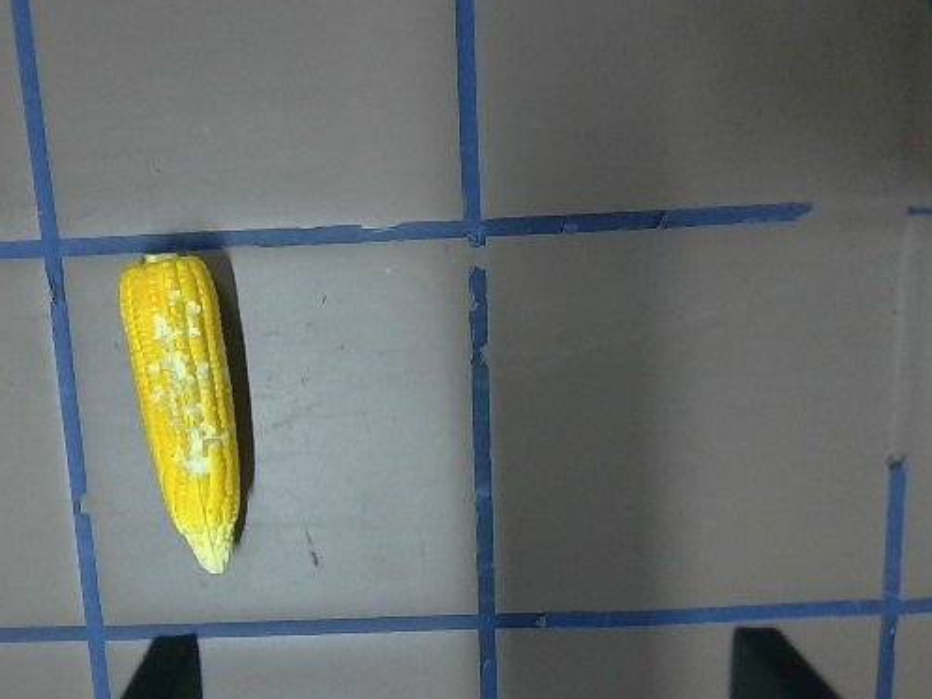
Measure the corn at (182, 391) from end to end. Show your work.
Actual size ≈ 18.0 cm
Opposite edges: (160, 255), (213, 573)
Size in the image = √((213 - 160)² + (573 - 255)²) = 322 px
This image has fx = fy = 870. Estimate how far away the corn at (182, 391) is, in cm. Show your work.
Distance from the camera = focal length · actual size / size in the image = 870 · 18.0 / 322 = 48.6 cm
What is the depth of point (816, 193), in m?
0.470
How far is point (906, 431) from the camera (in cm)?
49.4
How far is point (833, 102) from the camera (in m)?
0.461
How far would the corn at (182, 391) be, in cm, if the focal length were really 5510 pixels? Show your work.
Distance from the camera = focal length · actual size / size in the image = 5510 · 18.0 / 322 = 308.0 cm
